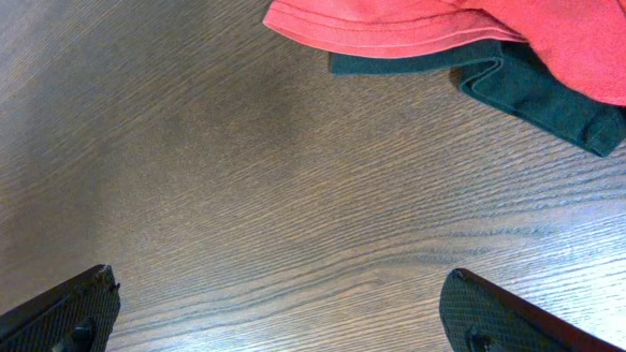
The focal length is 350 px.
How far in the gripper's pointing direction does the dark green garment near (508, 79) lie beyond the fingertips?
0.117 m
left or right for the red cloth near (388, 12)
right
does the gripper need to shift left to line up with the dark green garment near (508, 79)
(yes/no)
no
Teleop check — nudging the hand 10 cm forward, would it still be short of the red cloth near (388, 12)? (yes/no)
yes
